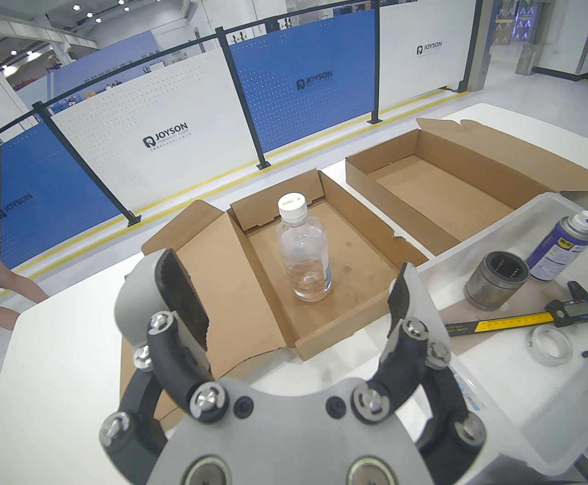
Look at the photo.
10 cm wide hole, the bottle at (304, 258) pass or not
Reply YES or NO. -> YES
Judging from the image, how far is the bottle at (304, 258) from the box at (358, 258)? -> Best guess: 16.0 cm.
